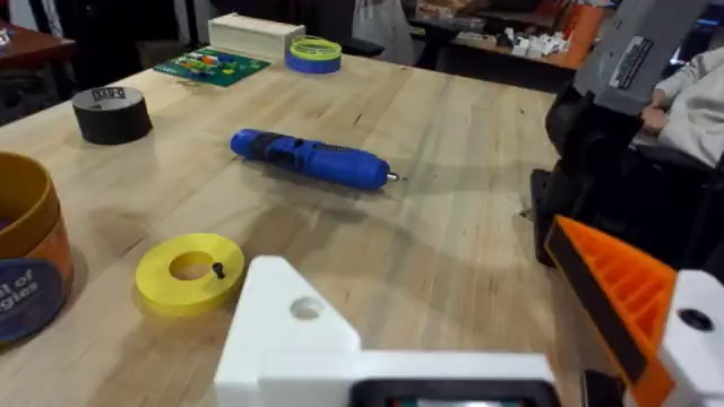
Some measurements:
Guess the length of the blue screwdriver. Reply in plain English. Answer: That's around 215mm.
Say which is more distant from the camera: the black tape roll or the bare white holder. Reply in plain English. Answer: The black tape roll is deeper.
Estimate the real-world distance between the black tape roll seen at (111, 113) and the bare white holder seen at (289, 329). Reply in plain English. Answer: That's roughly 517mm.
Measured side to side, is the blue screwdriver larger than 20mm? Answer yes or no. Answer: yes
Where along the depth axis is the small dark screw, counting from the camera? Reply in plain English. Answer: I'd estimate 347mm.
